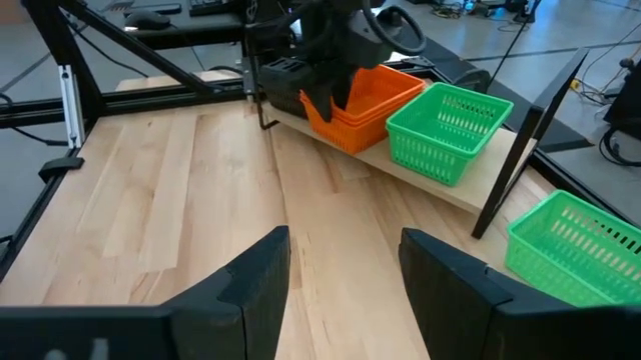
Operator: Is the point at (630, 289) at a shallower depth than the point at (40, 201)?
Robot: Yes
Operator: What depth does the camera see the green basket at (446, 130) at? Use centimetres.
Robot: 49.9 centimetres
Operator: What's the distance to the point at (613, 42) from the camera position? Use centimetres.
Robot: 332.9 centimetres
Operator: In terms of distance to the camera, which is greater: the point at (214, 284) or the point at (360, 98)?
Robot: The point at (360, 98)
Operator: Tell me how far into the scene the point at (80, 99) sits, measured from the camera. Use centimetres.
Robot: 61.9 centimetres
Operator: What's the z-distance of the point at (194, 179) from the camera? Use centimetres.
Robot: 50.0 centimetres
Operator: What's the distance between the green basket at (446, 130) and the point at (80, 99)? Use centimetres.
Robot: 66.9 centimetres
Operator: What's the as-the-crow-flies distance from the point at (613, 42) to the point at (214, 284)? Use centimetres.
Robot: 471.4 centimetres
